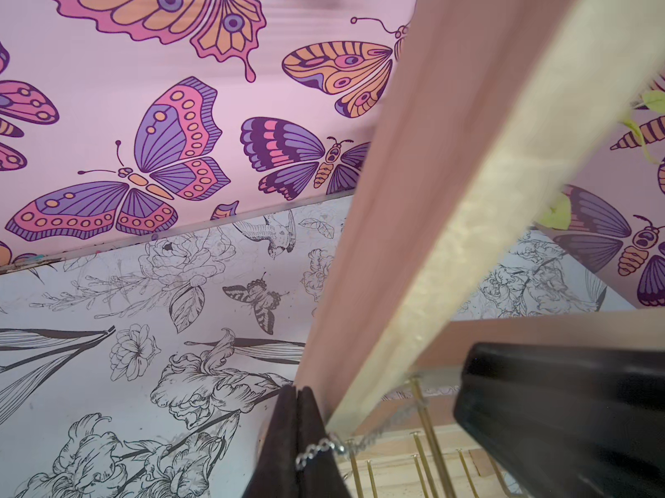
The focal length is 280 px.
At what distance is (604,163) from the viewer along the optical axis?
559 mm

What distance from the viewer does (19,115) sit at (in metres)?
0.262

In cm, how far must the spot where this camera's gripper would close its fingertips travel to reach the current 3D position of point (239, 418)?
25.6

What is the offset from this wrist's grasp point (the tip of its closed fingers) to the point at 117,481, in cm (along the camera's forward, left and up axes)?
(14.8, 19.1, -15.7)

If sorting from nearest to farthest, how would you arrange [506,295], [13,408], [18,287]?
[13,408] < [18,287] < [506,295]

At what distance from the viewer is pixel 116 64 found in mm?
281

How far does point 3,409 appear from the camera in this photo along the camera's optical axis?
0.816 feet

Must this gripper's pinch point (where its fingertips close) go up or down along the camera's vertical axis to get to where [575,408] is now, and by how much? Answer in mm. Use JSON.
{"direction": "up", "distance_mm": 18}

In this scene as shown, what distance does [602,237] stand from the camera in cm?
58.7

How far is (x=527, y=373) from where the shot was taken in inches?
2.85

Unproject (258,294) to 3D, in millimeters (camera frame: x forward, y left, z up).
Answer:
(397, 110, -62)

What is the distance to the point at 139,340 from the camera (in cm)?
32.0

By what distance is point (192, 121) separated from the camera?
0.363 m

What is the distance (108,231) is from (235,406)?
1.072 feet

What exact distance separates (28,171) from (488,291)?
673 mm

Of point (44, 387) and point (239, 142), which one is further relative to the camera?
point (239, 142)

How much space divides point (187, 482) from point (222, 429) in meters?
0.049

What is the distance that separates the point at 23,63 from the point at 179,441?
39.4cm

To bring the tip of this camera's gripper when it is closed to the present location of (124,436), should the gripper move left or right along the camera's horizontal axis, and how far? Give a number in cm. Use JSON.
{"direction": "left", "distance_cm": 20.0}

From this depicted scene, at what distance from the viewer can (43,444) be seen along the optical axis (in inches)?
9.55

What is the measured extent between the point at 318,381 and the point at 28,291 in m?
0.456

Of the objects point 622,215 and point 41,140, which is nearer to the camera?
point 41,140

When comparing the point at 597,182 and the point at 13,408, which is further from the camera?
the point at 597,182

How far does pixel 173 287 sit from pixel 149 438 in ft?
0.564

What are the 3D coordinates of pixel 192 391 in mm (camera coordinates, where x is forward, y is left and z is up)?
(302, 160, -152)

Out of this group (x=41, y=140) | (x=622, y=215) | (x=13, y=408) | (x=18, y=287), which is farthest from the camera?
(x=622, y=215)

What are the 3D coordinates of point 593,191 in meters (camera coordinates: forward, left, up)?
(0.582, -0.475, 0.100)
